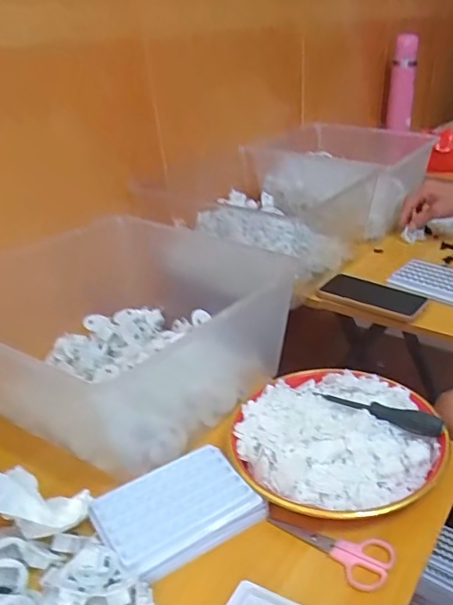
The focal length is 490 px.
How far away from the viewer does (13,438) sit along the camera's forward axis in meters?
0.541

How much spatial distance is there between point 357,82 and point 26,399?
4.192 feet

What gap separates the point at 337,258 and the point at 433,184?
242 millimetres

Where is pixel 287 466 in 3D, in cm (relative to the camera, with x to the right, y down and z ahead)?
(5.7, 15.6, 44.0)

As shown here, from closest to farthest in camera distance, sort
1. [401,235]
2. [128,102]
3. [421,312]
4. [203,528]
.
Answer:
[203,528], [421,312], [128,102], [401,235]

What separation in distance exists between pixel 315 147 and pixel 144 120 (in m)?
0.440

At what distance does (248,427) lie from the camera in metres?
0.492

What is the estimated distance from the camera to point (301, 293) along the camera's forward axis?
2.629 feet

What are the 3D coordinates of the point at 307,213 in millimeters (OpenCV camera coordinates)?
(160, -151, 989)

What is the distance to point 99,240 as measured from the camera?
2.442 feet

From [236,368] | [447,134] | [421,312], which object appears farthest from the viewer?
[447,134]

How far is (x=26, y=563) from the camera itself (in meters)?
0.386

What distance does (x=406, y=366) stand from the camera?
4.693 feet

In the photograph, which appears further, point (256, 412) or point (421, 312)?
point (421, 312)

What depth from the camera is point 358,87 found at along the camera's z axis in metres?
1.480

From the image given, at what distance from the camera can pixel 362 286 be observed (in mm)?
810

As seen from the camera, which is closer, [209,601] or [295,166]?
[209,601]

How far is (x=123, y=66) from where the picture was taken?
87.4 cm

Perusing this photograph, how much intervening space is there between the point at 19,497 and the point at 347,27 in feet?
4.345

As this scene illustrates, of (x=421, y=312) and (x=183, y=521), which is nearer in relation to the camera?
(x=183, y=521)

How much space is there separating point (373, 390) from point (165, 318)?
0.327m

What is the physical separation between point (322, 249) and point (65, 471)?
0.583 m

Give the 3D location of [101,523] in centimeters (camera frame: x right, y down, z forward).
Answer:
(-10.6, 18.8, 40.1)
